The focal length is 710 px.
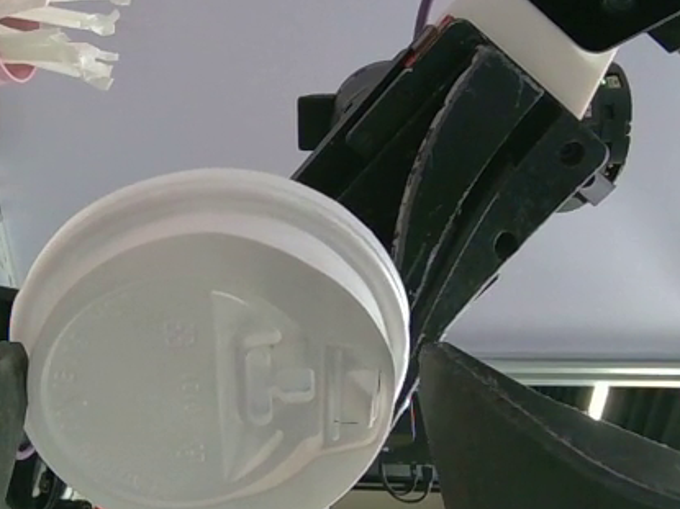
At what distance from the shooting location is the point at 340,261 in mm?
143

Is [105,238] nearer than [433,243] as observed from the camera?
Yes

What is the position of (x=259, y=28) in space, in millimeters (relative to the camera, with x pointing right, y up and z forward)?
(-85, 235, 728)

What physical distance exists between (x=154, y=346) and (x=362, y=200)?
10.4 centimetres

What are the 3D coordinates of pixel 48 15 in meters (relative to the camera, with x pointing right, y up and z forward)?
(-0.230, 0.190, 0.529)

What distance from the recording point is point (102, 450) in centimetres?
14.6

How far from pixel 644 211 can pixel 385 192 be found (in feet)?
2.367

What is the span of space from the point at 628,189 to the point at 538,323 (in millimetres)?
200

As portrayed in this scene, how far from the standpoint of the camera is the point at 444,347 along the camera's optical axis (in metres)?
0.139

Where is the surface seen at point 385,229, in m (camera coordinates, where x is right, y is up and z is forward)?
(0.014, 0.008, 0.228)

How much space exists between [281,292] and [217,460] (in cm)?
4.2

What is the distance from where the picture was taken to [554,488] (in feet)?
0.299

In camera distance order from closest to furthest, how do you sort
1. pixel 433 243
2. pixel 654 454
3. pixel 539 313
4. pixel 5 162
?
pixel 654 454 < pixel 433 243 < pixel 5 162 < pixel 539 313

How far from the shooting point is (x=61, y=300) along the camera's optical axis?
5.23 inches

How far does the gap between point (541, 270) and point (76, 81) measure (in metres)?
0.591

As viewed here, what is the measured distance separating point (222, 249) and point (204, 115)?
0.667m

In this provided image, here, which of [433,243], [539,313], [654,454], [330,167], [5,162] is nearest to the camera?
[654,454]

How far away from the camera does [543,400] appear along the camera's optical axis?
0.111 meters

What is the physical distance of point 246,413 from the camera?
5.86 inches

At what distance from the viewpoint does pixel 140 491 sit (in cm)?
15.0

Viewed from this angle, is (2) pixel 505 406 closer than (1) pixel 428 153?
Yes

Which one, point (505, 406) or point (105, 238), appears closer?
point (505, 406)

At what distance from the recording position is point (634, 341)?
0.963 m
